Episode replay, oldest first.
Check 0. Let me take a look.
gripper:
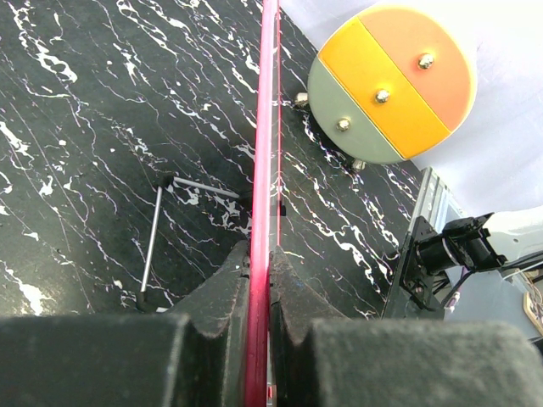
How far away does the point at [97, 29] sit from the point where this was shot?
Approximately 45.3 cm.
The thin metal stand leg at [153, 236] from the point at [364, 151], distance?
Approximately 39.5 cm.
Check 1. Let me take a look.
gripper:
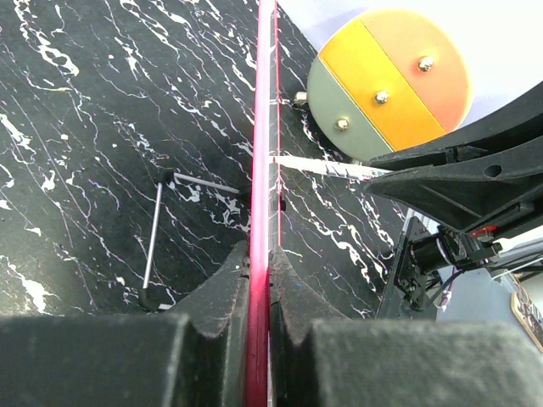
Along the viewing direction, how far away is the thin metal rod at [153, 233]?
Approximately 37.3 cm.
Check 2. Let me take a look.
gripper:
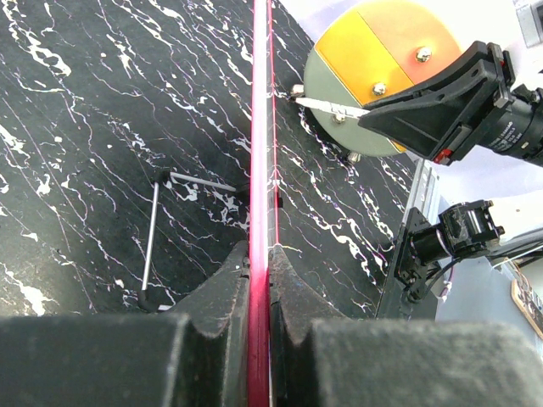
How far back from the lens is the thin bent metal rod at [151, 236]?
Approximately 36.9 cm.
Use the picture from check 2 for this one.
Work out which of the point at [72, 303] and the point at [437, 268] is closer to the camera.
The point at [72, 303].
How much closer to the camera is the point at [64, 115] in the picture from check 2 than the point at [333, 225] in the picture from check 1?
21.3 cm.
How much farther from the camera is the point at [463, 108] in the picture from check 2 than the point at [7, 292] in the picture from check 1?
5.0 cm.
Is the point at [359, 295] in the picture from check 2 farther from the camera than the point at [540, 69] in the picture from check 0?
No.
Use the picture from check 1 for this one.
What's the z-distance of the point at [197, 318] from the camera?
Approximately 7.2 cm.
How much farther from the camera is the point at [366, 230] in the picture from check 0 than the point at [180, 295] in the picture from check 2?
25.5 cm.
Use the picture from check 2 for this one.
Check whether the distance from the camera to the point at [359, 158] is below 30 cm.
No.
